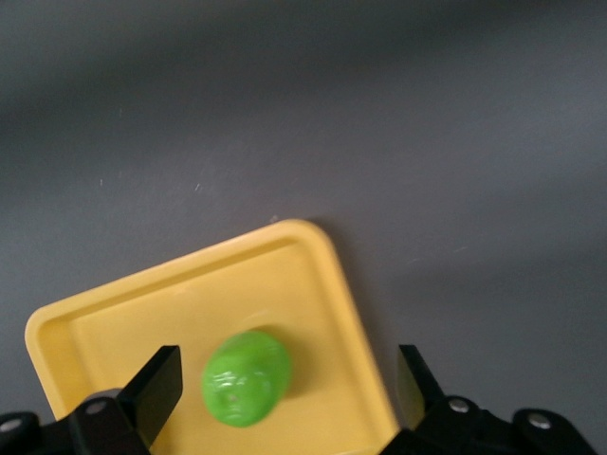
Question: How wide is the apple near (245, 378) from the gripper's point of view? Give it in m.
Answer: Somewhere near 0.079 metres.

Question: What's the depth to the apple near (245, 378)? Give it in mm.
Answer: The depth is 284 millimetres.

